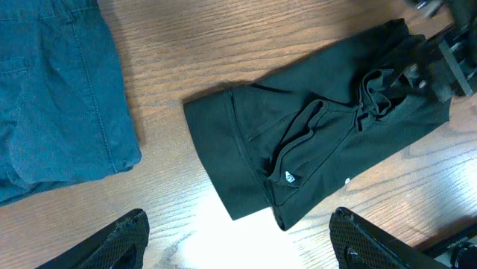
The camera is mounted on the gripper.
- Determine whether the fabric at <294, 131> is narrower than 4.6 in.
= nope
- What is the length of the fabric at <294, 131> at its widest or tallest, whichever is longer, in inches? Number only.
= 11.9
